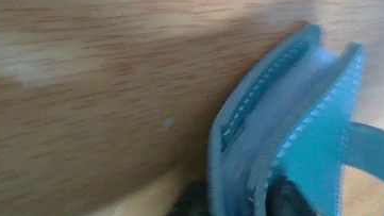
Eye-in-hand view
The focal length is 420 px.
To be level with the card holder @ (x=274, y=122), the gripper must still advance 0.018 meters.
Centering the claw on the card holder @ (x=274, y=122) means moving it 0.008 meters to the right and 0.009 meters up.
